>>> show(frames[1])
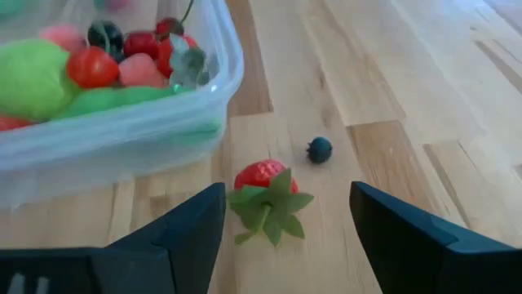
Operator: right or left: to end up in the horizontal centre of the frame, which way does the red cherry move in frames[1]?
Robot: right
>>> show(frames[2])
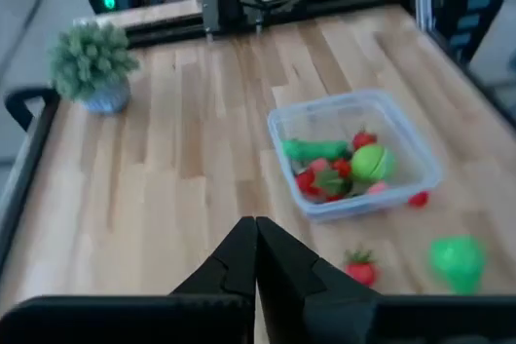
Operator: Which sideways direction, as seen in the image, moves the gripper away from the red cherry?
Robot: left
